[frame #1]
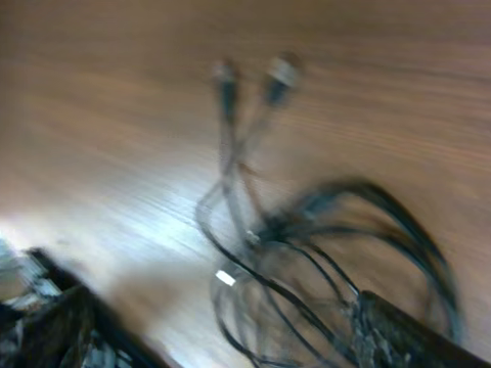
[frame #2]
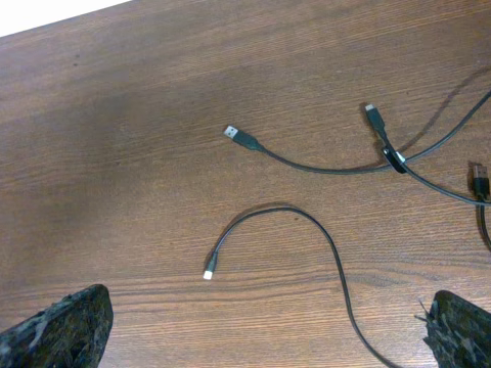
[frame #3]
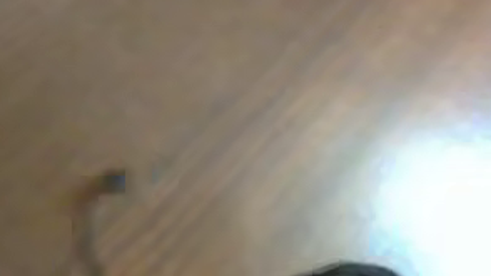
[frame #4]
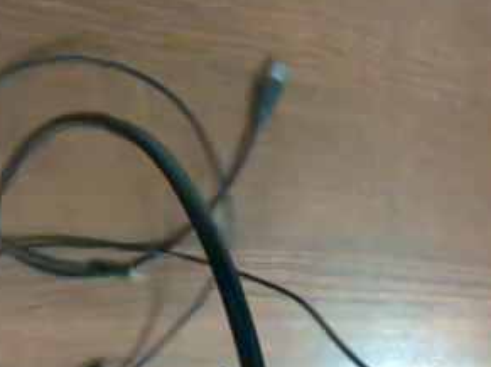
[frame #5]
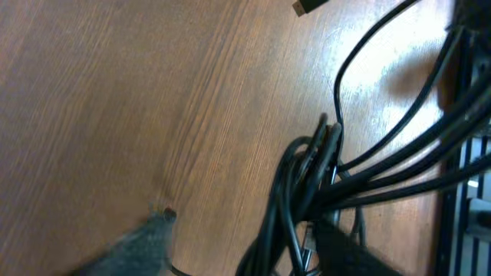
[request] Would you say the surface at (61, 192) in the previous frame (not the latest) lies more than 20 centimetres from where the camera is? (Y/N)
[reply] Y.
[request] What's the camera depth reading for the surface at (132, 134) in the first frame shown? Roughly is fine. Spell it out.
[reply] Thirty-six centimetres.
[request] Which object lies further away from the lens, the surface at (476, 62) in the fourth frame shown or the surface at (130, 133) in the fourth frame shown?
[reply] The surface at (476, 62) in the fourth frame shown.
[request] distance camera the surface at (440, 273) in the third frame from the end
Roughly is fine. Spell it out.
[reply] Thirty-eight centimetres.
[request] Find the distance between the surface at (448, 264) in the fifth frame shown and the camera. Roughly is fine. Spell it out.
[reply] Thirty centimetres.
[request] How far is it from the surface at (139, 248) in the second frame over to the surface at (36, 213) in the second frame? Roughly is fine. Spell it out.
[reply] Sixteen centimetres.
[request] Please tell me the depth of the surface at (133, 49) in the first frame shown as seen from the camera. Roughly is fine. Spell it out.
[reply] Thirty-five centimetres.
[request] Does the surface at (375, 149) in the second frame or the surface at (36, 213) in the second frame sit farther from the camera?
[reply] The surface at (36, 213) in the second frame.
